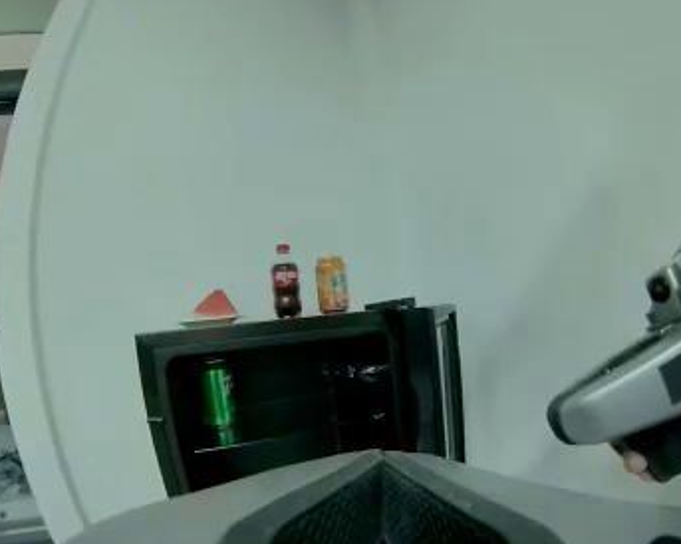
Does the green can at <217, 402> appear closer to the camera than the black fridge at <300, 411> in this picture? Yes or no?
Yes.
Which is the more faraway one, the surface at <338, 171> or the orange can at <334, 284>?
The surface at <338, 171>.
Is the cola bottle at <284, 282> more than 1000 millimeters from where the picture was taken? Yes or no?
No.
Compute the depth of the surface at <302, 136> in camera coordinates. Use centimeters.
82.7 centimeters.
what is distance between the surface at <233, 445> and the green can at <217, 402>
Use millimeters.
98 millimeters.
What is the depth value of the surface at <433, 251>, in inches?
31.7 inches.
